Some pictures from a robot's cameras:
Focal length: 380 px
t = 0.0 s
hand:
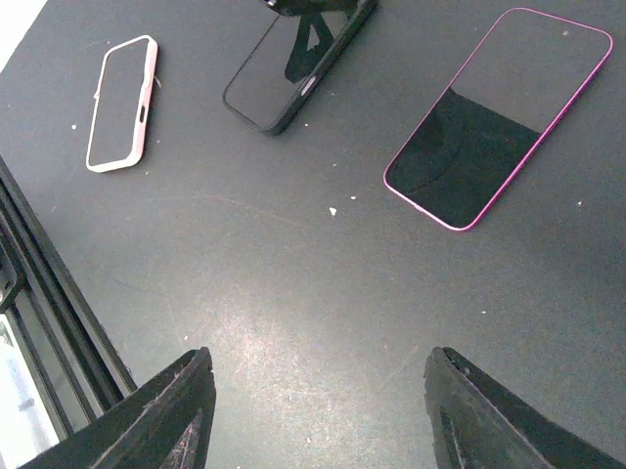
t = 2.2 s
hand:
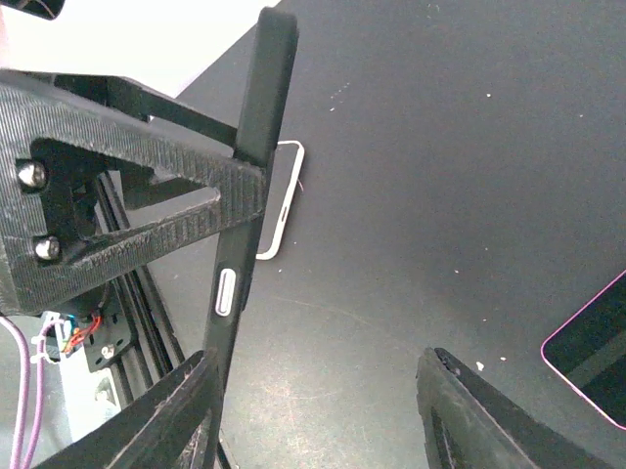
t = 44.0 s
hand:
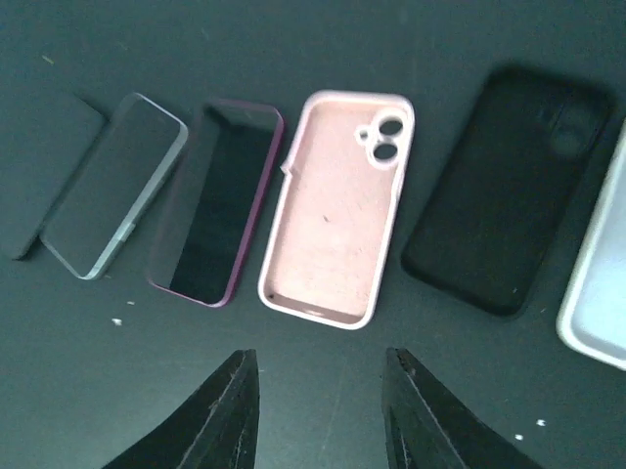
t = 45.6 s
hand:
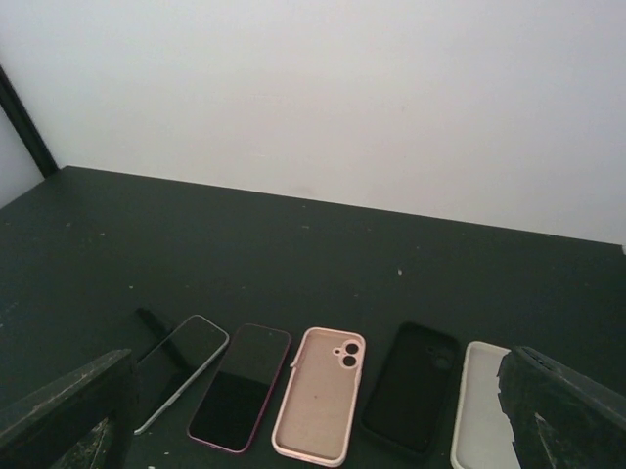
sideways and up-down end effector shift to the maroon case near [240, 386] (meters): left: 0.085, down: 0.270
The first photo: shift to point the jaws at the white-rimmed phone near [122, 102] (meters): left: 0.210, up: 0.022
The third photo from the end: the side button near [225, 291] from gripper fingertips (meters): 0.047
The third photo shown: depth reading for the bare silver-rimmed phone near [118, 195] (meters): 0.300
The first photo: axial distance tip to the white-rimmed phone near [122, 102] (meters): 0.354
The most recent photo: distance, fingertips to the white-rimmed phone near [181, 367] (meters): 0.410
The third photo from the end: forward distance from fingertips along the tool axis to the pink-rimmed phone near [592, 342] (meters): 0.141
